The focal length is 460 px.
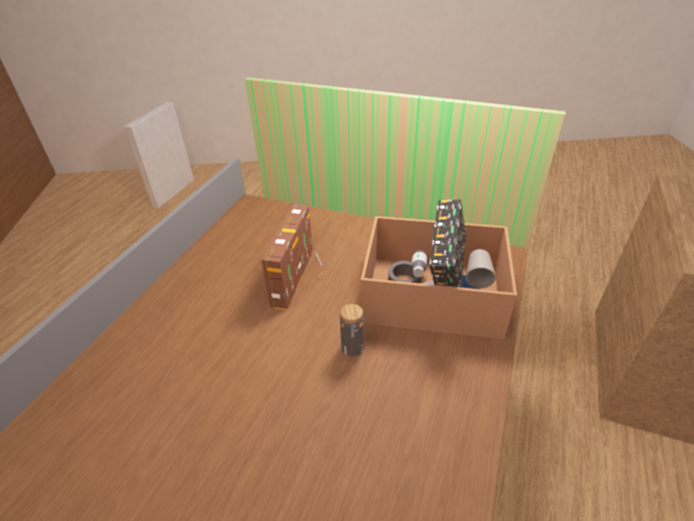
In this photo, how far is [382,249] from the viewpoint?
1.530 metres

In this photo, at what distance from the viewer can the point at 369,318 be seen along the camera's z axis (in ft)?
4.336

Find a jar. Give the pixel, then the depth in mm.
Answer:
[351,330], 1175 mm

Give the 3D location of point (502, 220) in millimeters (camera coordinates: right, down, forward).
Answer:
(589, -149, 1749)

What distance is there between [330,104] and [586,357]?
177.1 centimetres

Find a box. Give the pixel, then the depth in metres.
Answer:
(288, 257), 1.339 metres

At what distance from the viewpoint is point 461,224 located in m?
1.245

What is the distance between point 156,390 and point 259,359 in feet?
0.878

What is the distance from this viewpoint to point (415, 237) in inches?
58.06

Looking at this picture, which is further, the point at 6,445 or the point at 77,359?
the point at 77,359

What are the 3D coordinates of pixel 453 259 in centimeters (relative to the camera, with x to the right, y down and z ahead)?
(26.2, -0.3, 114.0)

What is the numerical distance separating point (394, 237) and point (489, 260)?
13.25 inches

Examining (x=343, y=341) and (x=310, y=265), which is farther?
(x=310, y=265)

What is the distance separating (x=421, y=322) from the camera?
4.251ft

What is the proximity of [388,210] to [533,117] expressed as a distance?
656mm

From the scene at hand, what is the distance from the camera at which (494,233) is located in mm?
1412

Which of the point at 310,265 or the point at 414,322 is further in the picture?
the point at 310,265

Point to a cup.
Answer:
[480,274]

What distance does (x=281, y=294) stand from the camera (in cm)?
135.1

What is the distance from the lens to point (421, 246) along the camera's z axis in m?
1.492
